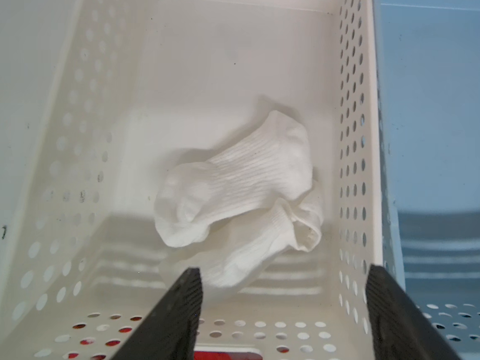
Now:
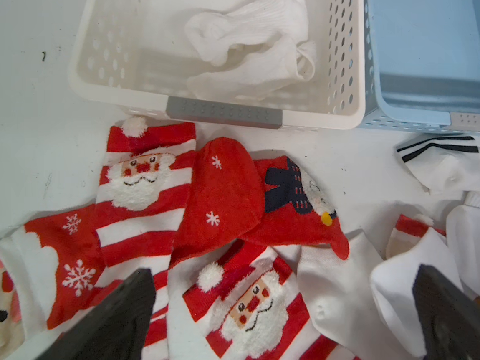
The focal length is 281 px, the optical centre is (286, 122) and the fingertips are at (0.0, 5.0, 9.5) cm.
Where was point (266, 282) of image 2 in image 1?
out of view
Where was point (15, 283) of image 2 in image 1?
out of view
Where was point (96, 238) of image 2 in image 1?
out of view
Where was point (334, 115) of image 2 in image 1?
out of view
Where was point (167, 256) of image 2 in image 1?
out of view
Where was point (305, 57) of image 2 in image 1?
[305, 224]
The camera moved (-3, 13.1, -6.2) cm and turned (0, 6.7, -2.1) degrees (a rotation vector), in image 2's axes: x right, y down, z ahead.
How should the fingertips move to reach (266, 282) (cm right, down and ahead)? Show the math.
Match in image 1: out of view, so can't triangulate
Estimated depth ≈ 23.4 cm
Right of the camera ≈ -1.6 cm
Down from the camera ≈ 12.5 cm
Offset = (right, down, depth) - fingertips = (-1.6, 12.5, 23.4) - (0.0, 5.0, 9.5) = (-1.6, 7.5, 13.9) cm
Is that point where the fingertips would close? no
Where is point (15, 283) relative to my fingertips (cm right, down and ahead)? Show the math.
Match in image 1: out of view, so can't triangulate
Estimated depth ≈ 20.2 cm
Right of the camera ≈ -19.5 cm
Down from the camera ≈ 10.8 cm
Offset = (right, down, depth) - fingertips = (-19.5, 10.8, 20.2) - (0.0, 5.0, 9.5) = (-19.5, 5.8, 10.7) cm
Is that point where the fingertips would close? no
